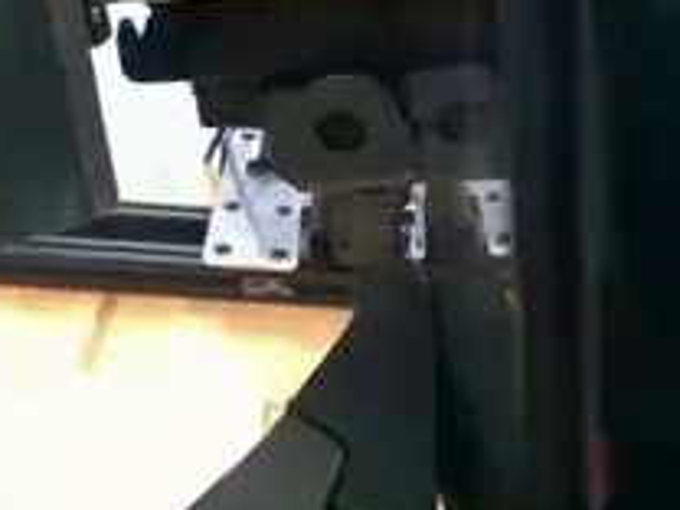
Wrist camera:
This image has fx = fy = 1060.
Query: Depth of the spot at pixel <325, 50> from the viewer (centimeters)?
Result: Close to 14.9 cm.
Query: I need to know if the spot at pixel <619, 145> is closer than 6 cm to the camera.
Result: Yes.
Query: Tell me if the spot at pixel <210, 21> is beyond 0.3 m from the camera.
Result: No.
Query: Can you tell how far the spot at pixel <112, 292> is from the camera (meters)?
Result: I'd say 0.575 m.
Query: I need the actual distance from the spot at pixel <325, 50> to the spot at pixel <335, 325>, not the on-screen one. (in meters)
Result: Somewhere around 0.419 m.
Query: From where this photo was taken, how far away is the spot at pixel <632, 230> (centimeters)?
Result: The depth is 4.5 cm.
